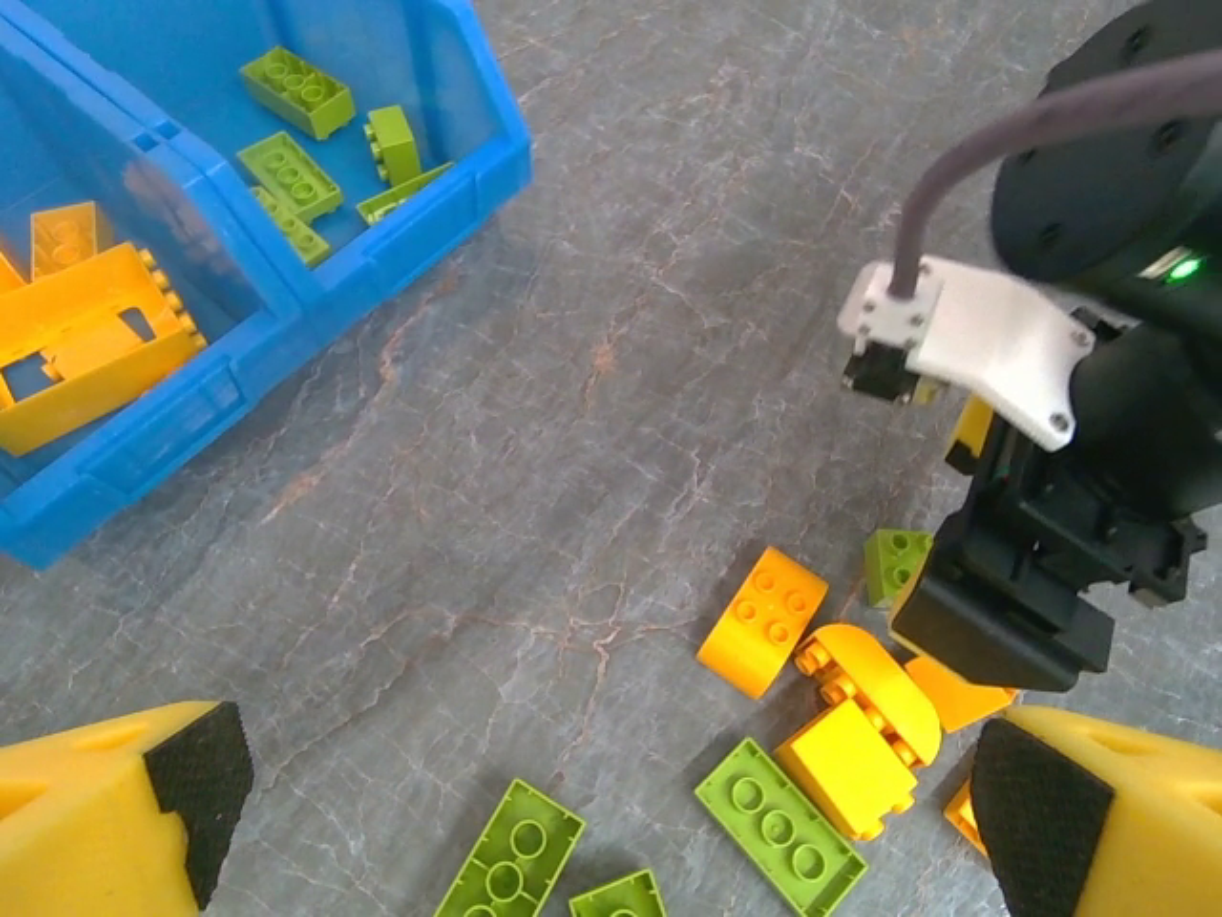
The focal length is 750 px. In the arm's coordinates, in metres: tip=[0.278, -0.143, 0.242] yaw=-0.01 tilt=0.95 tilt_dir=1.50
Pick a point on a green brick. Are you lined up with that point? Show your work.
Green brick: pixel (760, 810)
Going straight down, the gripper lands at: (575, 822)
Error right in the picture ≈ 0.074 m
Error up in the picture ≈ 0.005 m
Picture right, in the arm's axes = (cos(yaw), sin(yaw)) = (cos(-0.01), sin(-0.01)) = (1.000, -0.010)
Picture up, in the arm's axes = (-sin(yaw), cos(yaw)) = (0.010, 1.000)
Move = error right × picture right + error up × picture up = 0.074 × (1.000, -0.010) + 0.005 × (0.010, 1.000) = (0.074, 0.004) m
Target = tip + move = (0.278, -0.143) + (0.074, 0.004) = (0.352, -0.139) m
Distance to move = √(0.074² + 0.004²) = 0.074 m
Lined up (within 0.02 m)? 0.074 ≥ 0.02, so no
